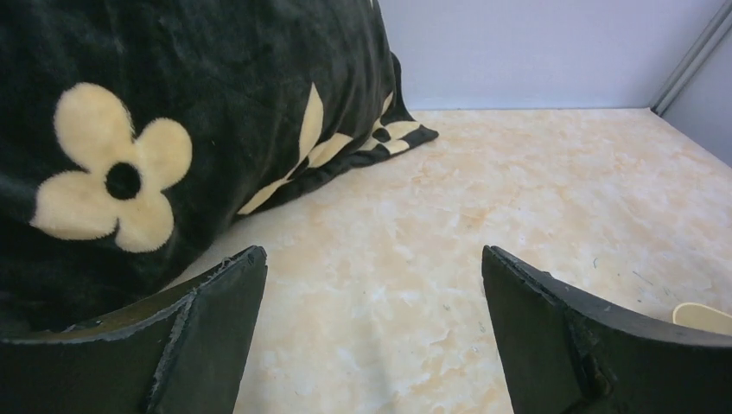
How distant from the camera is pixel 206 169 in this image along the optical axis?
278mm

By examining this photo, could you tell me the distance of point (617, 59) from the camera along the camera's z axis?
0.695 m

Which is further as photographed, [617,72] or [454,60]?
[617,72]

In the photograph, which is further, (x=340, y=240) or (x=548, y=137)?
(x=548, y=137)

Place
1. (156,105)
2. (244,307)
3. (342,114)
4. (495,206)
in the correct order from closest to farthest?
1. (244,307)
2. (156,105)
3. (342,114)
4. (495,206)

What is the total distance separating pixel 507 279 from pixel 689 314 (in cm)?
37.3

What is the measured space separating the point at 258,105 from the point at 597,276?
16.02 inches

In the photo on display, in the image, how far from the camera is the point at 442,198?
484 mm

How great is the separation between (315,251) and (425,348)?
148mm

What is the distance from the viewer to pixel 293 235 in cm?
40.9

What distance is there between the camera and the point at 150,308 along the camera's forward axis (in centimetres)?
8.7

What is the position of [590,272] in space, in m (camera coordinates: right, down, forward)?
(0.261, 0.076, 0.425)

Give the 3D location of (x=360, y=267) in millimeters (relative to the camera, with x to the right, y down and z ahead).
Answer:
(-5, 63, 390)

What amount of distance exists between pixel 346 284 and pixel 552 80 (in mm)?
582

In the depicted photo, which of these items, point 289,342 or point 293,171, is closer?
point 289,342

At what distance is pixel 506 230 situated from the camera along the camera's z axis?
456 millimetres

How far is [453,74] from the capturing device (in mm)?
630

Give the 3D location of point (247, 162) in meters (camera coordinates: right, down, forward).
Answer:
(-0.096, -0.037, 0.305)

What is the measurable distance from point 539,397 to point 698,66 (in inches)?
37.24

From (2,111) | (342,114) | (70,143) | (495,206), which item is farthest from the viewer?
(495,206)

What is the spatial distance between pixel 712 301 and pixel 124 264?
1.943 feet

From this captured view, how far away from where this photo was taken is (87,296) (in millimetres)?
255

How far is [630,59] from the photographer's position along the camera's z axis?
2.305 ft
